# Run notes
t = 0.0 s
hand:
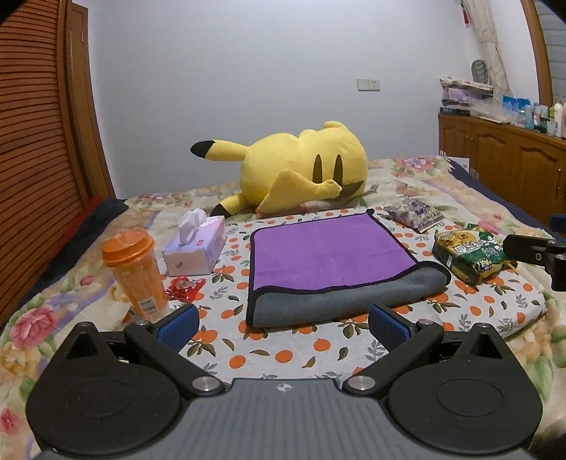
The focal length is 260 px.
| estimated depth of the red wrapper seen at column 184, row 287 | 42.6 centimetres |
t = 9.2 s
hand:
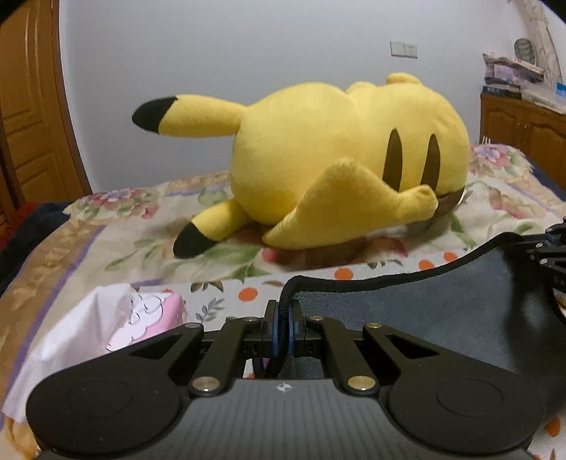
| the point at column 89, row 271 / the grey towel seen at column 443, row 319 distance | 49.9 centimetres |
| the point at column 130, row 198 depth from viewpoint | 59.4 centimetres |
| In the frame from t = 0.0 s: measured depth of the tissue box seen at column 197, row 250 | 46.1 centimetres |
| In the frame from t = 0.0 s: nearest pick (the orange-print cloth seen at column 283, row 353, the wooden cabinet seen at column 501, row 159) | The orange-print cloth |
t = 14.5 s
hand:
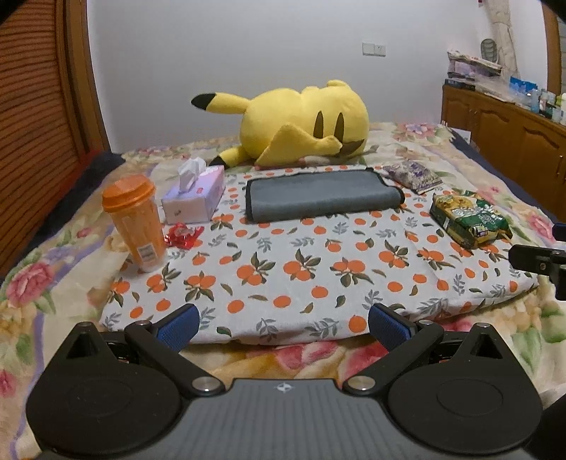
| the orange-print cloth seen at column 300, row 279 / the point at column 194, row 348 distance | 16.6 centimetres |
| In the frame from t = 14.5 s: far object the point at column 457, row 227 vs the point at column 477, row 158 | The point at column 477, row 158 |
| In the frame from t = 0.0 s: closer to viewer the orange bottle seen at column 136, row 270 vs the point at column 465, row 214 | The orange bottle seen at column 136, row 270 |
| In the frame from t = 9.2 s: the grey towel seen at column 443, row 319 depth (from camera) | 19.2 centimetres |
